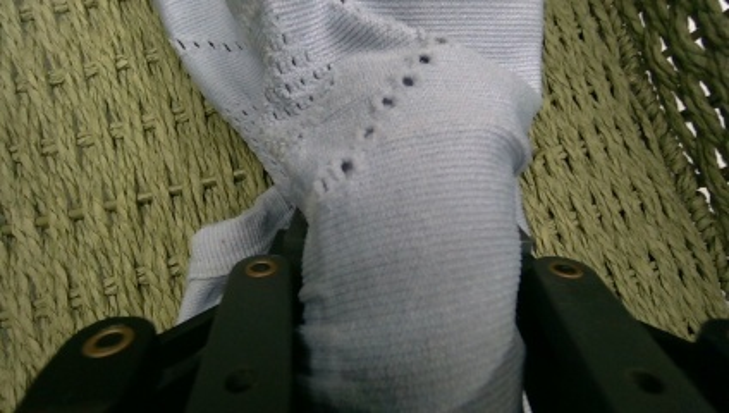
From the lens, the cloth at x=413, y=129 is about 6.8 cm away.
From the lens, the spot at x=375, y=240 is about 6.5 cm away.
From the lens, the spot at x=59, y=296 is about 11.5 cm away.
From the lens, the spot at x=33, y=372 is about 11.2 cm away.
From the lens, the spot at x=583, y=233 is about 13.2 cm away.
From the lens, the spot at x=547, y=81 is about 14.0 cm away.
